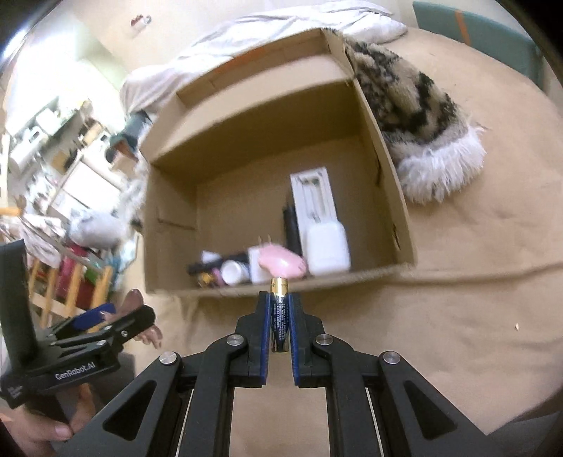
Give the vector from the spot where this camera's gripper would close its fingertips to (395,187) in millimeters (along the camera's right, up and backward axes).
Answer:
(85, 78, -13)

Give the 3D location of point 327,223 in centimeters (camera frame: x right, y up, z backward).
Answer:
(4.7, 2.0, -21.1)

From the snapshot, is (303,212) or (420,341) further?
(303,212)

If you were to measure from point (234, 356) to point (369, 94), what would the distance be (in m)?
0.318

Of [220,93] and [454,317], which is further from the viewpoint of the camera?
[220,93]

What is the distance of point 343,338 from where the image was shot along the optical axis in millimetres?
197

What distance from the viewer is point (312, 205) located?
0.237 meters

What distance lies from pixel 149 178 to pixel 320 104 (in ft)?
0.770

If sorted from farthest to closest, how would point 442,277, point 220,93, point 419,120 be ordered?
point 220,93, point 419,120, point 442,277

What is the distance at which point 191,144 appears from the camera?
0.762ft

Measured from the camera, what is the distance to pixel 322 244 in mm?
208

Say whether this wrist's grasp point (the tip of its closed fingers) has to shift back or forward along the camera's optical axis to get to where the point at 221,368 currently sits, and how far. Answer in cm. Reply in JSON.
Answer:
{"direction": "back", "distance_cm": 6.9}

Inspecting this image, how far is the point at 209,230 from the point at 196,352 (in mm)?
180

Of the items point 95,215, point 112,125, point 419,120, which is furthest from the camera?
point 112,125

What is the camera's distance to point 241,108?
19.6 cm

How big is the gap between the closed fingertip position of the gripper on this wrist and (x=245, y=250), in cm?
16.7

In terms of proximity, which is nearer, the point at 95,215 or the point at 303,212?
the point at 303,212

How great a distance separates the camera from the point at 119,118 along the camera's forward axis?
2.098 meters

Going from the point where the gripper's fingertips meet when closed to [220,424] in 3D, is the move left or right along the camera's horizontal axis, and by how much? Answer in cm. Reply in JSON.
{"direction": "left", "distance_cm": 1.6}

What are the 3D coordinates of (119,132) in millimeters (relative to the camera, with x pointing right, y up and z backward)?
(-448, 312, -420)

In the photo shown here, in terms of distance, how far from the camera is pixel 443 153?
17.5 centimetres

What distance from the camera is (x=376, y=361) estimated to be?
67 millimetres

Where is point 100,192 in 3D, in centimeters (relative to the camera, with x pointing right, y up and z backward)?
(-219.8, 62.8, -190.7)

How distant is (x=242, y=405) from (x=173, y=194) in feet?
0.983

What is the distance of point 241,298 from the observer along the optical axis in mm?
263

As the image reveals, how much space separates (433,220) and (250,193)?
0.243m

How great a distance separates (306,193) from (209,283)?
0.156m
